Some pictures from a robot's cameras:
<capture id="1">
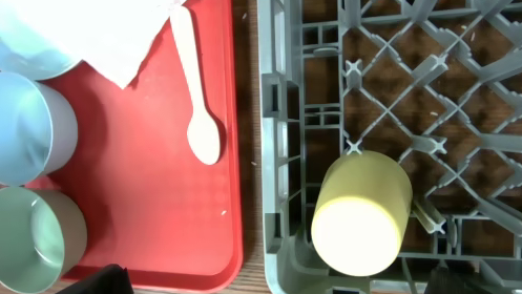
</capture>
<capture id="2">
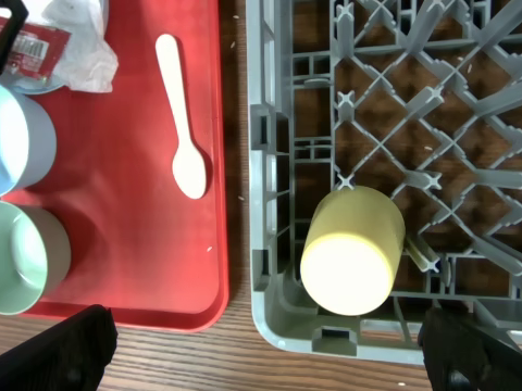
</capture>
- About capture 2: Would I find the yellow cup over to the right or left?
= right
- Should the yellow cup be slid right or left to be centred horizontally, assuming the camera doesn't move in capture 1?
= left
